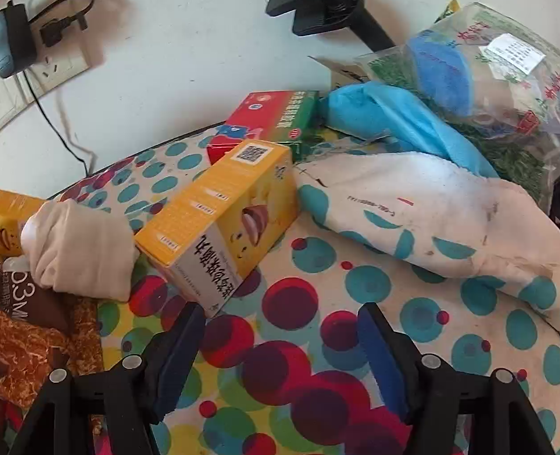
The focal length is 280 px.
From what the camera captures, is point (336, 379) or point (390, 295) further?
point (390, 295)

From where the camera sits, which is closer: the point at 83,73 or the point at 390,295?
the point at 390,295

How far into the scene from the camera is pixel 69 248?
10.7cm

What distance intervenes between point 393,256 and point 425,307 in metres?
0.034

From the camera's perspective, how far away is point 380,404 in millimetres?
92

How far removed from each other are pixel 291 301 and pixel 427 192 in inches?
3.69

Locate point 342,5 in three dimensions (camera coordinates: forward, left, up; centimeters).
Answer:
(17.7, -5.4, 19.7)

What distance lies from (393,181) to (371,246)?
42 mm

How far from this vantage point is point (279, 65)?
272 millimetres

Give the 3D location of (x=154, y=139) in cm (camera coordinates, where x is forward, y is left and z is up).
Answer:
(27.5, 14.3, 10.0)

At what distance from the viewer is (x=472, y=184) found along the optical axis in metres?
0.117

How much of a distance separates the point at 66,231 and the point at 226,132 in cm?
13.9

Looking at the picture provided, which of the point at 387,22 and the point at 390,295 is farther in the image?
the point at 387,22

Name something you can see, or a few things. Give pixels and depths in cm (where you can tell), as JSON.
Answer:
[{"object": "bunched white cloth", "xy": [82, 251], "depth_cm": 11.3}, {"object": "blue bag", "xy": [393, 125], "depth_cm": 16.5}, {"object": "clear plastic bag", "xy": [496, 80]}, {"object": "yellow box", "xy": [224, 218], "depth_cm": 11.3}]

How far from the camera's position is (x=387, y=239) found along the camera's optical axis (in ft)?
0.413

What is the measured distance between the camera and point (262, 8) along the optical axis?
21.6 centimetres

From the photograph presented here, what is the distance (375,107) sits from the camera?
20.2cm

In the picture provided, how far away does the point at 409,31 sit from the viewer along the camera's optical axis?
0.895 feet
